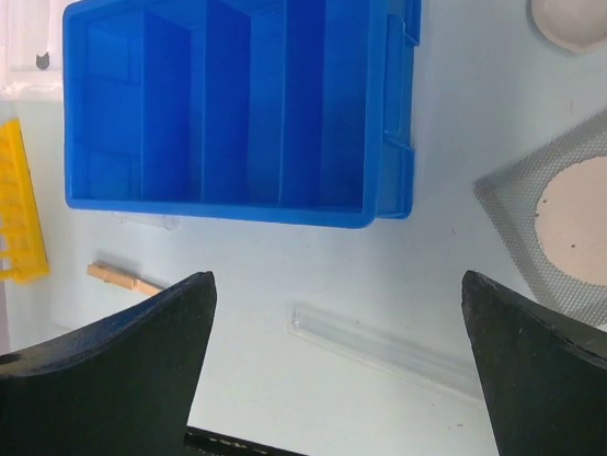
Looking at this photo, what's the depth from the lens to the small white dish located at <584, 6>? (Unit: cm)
Roughly 27.4 centimetres
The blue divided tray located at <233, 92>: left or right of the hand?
Left
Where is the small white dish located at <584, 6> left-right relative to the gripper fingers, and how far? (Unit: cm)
Right 15.9 centimetres
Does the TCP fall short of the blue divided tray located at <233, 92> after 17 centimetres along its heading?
Yes
